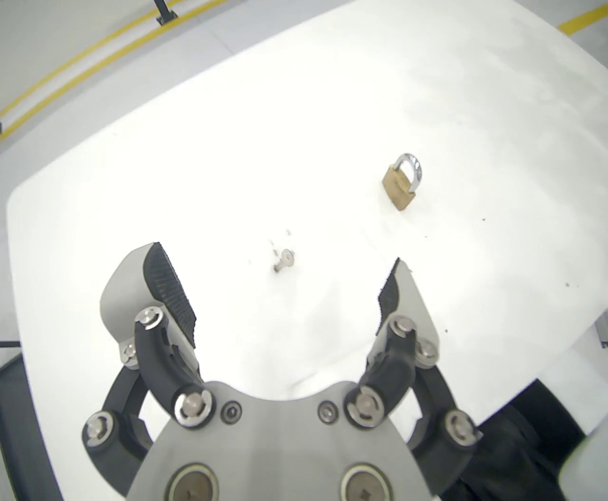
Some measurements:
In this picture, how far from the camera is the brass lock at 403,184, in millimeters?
Approximately 240 millimeters.

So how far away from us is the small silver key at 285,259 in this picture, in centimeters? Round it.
I'd say 26 centimeters.

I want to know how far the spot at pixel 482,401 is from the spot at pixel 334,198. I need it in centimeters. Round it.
Best guess: 26 centimeters.

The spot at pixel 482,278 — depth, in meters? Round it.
Roughly 0.24 meters from the viewpoint.

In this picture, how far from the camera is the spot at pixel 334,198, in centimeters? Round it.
About 28 centimeters from the camera.

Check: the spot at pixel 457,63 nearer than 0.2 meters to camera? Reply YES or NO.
NO

